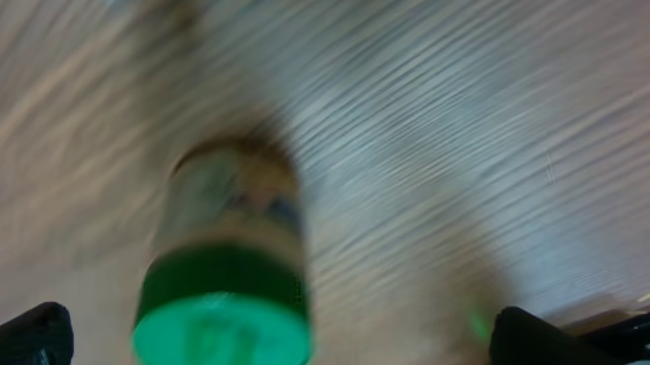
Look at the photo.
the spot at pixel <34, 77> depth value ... 0.17 metres
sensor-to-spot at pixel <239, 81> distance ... 0.18 metres
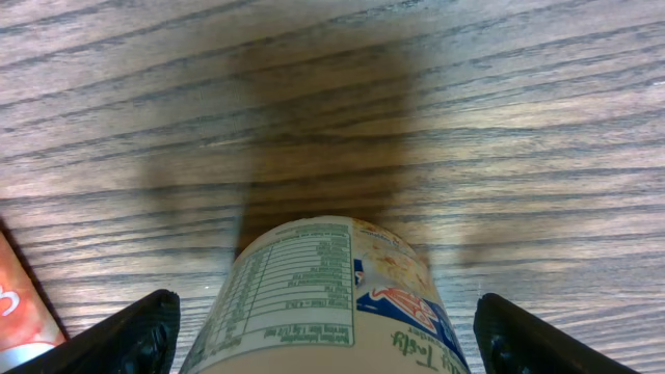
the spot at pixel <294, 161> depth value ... 0.10 metres
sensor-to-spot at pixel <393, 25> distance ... 0.08 metres
